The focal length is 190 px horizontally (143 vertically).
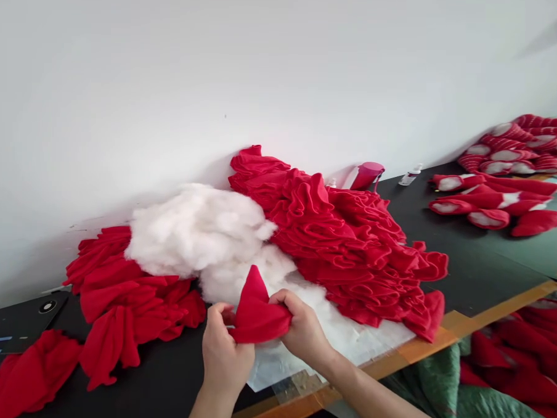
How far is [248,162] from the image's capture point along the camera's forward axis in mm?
519

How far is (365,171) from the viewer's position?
868 millimetres

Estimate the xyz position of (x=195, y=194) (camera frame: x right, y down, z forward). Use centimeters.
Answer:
(-19.6, -4.7, 43.5)

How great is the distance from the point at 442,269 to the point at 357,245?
218 mm

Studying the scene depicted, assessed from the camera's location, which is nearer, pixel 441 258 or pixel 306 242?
pixel 306 242

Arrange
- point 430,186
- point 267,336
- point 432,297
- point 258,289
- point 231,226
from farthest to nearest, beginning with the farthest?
1. point 430,186
2. point 432,297
3. point 231,226
4. point 258,289
5. point 267,336

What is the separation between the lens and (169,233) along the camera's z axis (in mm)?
380

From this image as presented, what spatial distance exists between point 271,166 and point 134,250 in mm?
454

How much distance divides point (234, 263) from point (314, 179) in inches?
12.14

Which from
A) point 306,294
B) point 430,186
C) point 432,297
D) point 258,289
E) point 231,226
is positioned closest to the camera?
point 258,289

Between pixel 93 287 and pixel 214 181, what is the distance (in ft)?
1.68

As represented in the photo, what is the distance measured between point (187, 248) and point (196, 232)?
5.5 centimetres

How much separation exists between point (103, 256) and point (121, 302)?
0.553 feet

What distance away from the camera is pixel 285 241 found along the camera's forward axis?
1.527ft

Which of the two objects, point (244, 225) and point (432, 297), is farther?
point (432, 297)

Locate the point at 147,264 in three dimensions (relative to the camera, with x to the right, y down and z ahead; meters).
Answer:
(-0.310, 0.182, 0.403)

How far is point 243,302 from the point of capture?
30.2cm

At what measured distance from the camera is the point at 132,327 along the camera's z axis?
342 mm

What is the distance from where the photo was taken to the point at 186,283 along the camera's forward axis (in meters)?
0.50

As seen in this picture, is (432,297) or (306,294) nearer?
(306,294)

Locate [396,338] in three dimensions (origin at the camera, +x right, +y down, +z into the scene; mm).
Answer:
(241, 373, 525)

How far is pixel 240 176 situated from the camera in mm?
528

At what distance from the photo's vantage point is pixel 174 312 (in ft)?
1.22
